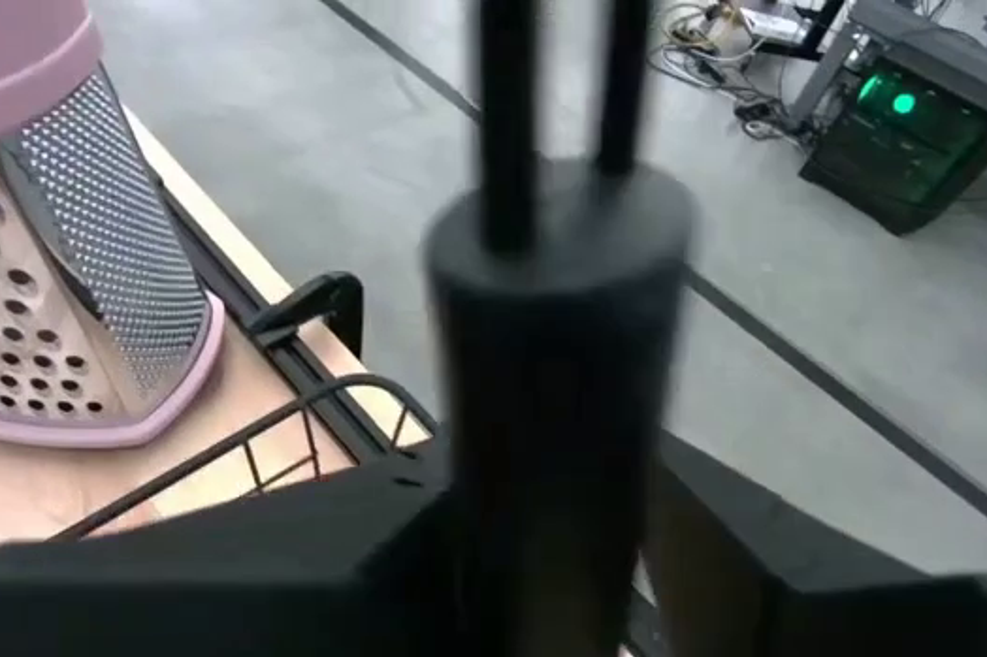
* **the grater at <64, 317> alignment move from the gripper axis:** 20.6 cm left, then 2.8 cm down
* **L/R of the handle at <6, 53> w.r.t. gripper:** left
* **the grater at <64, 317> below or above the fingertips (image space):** above
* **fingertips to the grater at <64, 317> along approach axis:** 15.5 cm
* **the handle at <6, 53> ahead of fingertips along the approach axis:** 12.1 cm
